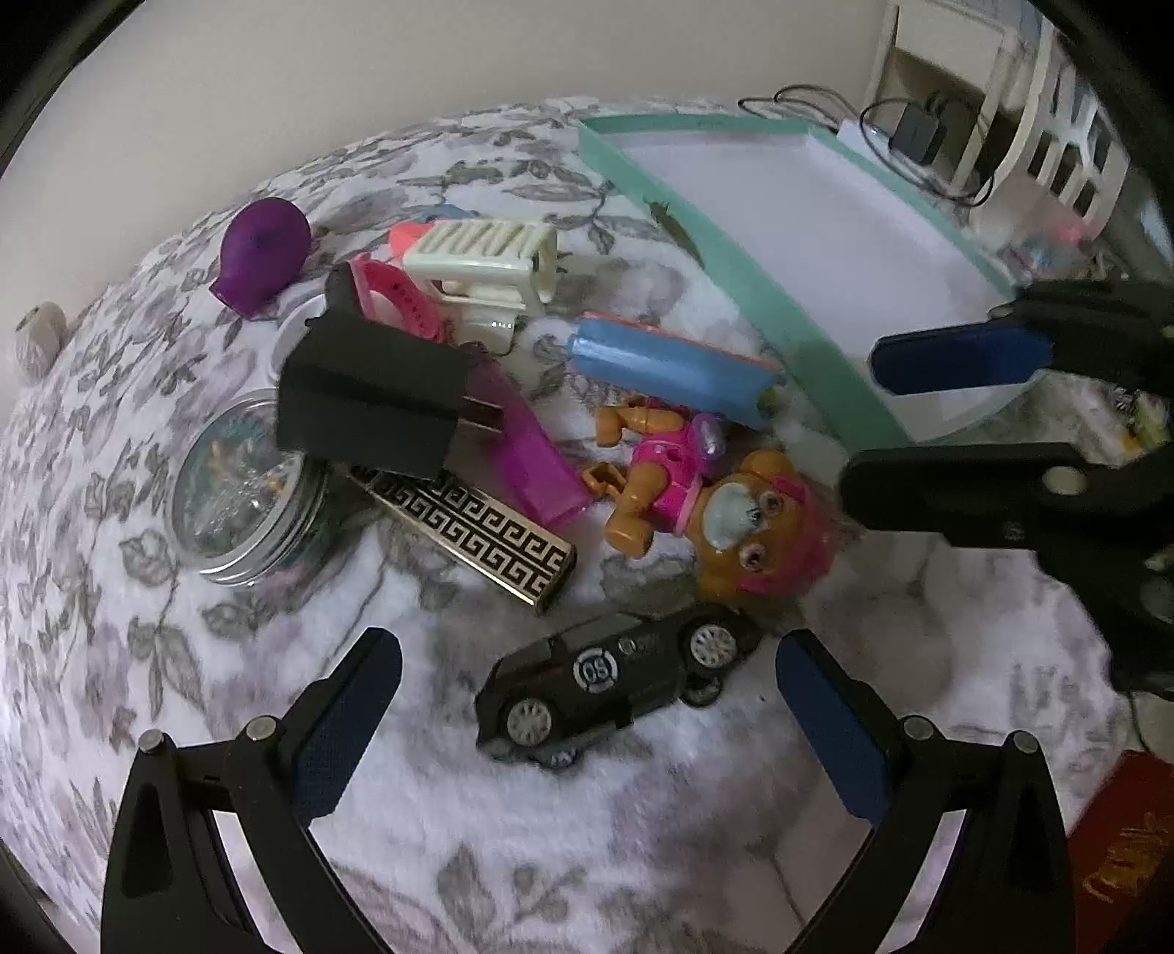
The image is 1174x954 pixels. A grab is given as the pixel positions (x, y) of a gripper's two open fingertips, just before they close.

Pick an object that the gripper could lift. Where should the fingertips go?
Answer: [[567, 600], [673, 733]]

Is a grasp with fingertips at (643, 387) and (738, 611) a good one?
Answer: No

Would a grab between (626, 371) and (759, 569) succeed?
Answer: No

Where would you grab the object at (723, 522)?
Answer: [[561, 476], [798, 448]]

